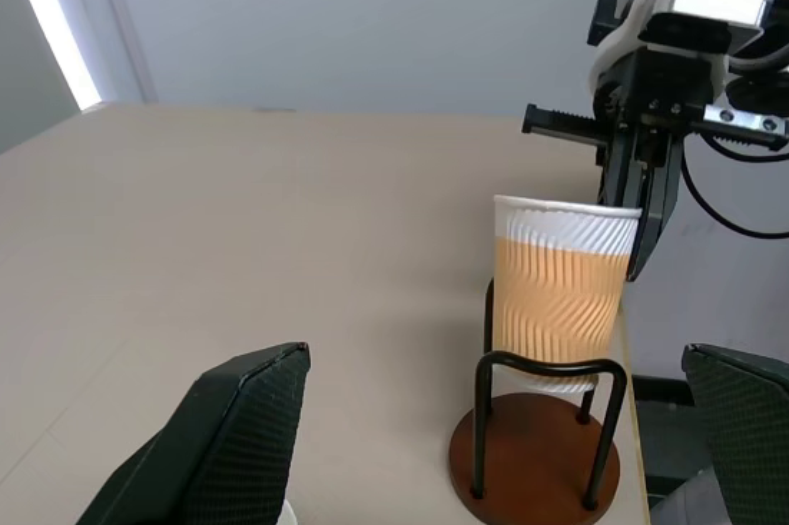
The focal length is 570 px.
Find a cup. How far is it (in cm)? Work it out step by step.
Location: (563, 252)
Opposite edges: (495, 275), (622, 289)
Size in the image = √((622 - 495)² + (289 - 275)²) = 128 px
True size ≈ 5.9 cm
Depth = focal length · true size / size in the image = 570 · 5.9 / 128 = 26.3 cm
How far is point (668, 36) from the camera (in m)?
0.222
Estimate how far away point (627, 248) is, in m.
0.249
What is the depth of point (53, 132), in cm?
76.7
